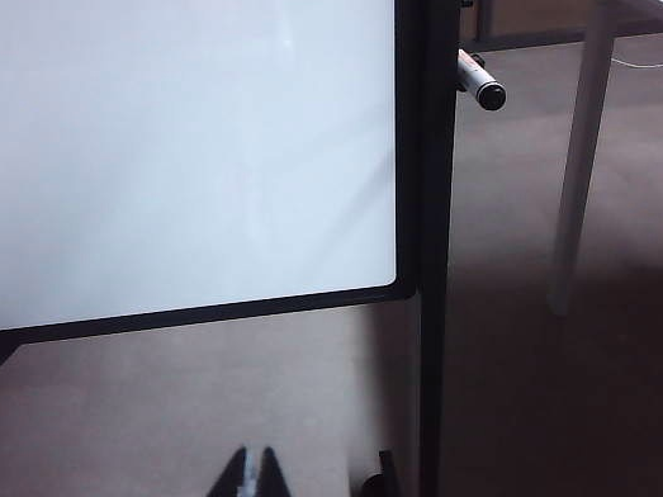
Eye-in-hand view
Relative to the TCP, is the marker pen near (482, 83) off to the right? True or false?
True.
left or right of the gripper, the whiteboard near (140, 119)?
Left, judging by the image.
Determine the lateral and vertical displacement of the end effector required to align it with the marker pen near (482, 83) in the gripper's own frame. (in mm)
Shift 108 mm right and 25 mm down.
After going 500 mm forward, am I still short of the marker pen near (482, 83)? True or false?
False.
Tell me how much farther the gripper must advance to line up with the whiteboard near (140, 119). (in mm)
300 mm.
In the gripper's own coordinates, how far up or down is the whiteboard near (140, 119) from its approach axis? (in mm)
It's 55 mm down in the gripper's frame.
